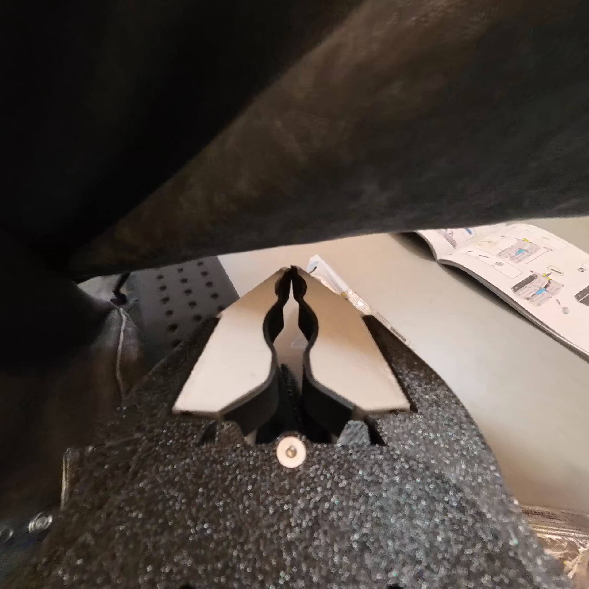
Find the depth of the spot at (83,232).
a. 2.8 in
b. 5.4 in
b.
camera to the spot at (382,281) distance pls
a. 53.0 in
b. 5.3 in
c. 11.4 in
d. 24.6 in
c.
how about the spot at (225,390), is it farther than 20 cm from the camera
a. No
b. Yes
a.
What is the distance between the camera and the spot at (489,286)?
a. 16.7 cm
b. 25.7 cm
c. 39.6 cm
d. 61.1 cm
b.
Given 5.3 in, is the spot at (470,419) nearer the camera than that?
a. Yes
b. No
a.
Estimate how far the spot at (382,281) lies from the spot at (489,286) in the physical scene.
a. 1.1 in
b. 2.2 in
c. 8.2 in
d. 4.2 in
d.
